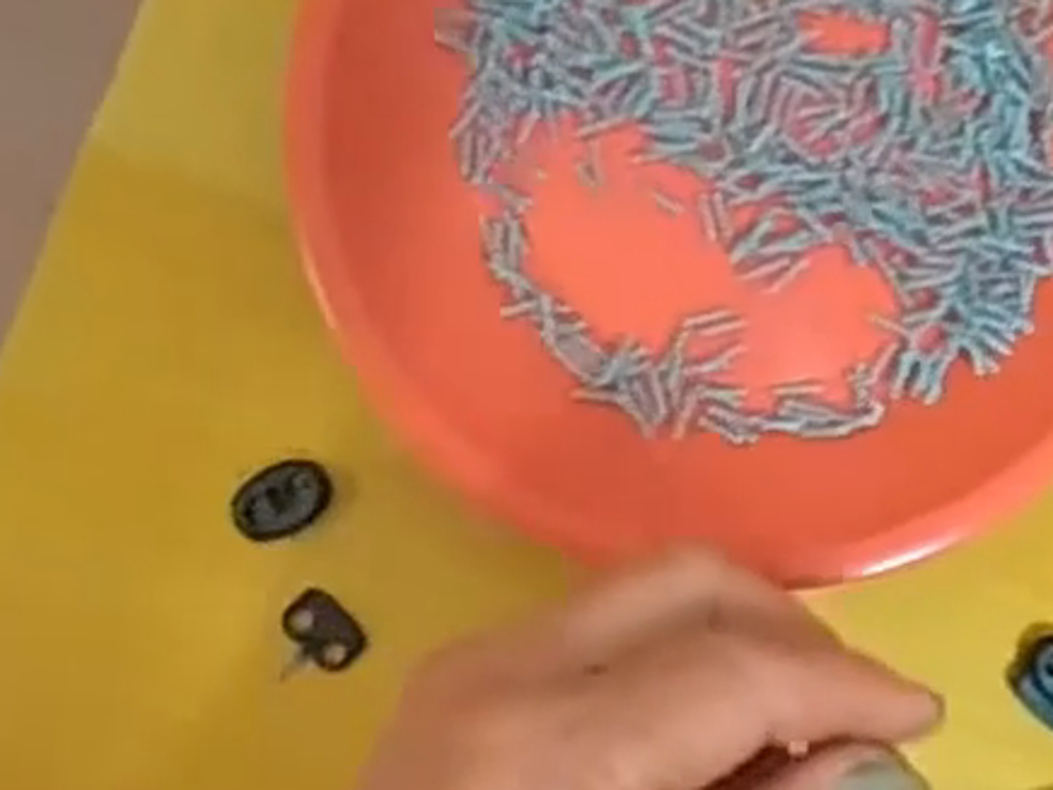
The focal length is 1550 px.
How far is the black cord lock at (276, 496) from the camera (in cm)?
34.2
